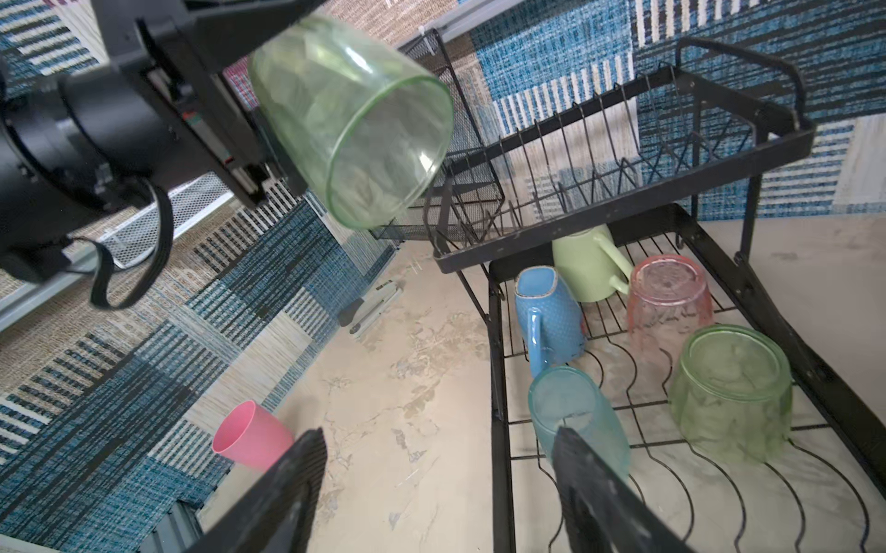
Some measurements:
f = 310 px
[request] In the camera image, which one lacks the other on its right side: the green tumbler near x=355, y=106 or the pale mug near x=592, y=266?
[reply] the pale mug
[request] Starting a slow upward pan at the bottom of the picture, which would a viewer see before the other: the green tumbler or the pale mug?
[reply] the pale mug
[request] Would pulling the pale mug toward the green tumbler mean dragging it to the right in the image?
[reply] no
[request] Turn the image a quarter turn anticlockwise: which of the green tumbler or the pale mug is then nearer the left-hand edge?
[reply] the green tumbler
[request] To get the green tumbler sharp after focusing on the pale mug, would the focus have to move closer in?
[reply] yes
